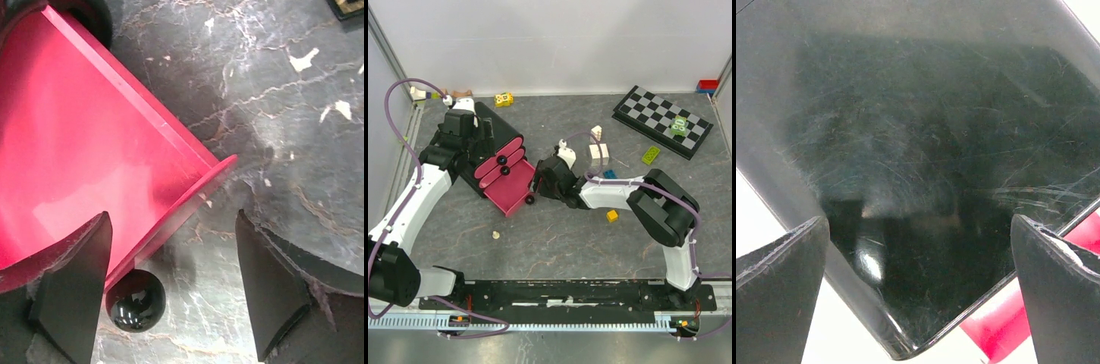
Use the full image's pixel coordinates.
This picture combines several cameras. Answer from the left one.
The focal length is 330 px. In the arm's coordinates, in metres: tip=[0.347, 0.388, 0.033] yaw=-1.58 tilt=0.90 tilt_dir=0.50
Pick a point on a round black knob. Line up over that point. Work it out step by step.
Round black knob: pixel (136, 302)
Spot straight below the gripper: (173, 220)
Offset right in the image ≈ -0.013 m
Offset up in the image ≈ -0.038 m
Image right, in the arm's axes = (cos(yaw), sin(yaw)) = (cos(-1.58), sin(-1.58)) = (-0.009, -1.000)
Image up, in the arm's axes = (-sin(yaw), cos(yaw)) = (1.000, -0.009)
Move = offset right × image right + offset up × image up = -0.013 × (-0.009, -1.000) + (-0.038) × (1.000, -0.009) = (-0.038, 0.013) m
Goal = tip + move = (0.347, 0.388) + (-0.038, 0.013) = (0.309, 0.401) m
Length of the move = √((-0.038)² + 0.013²) = 0.040 m
Lined up already (within 0.02 m)? 0.040 ≥ 0.02, so no
